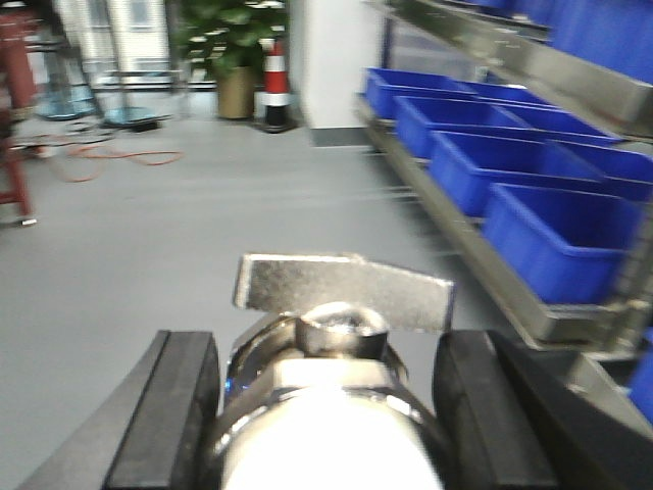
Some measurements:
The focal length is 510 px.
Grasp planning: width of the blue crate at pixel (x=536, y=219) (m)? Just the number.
0.37
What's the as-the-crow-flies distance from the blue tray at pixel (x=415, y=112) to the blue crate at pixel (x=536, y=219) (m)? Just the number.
0.89
